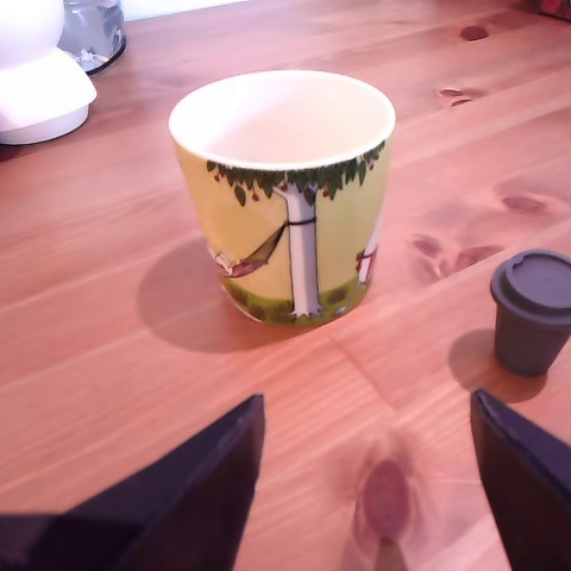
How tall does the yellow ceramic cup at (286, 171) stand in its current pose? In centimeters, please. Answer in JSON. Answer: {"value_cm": 7.9}
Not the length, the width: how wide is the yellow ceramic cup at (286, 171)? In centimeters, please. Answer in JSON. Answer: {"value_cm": 7.1}
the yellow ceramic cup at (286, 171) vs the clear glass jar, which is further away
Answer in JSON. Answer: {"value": "clear glass jar"}
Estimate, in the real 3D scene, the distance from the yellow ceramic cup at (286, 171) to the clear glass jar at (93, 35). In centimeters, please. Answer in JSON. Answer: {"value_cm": 32.7}
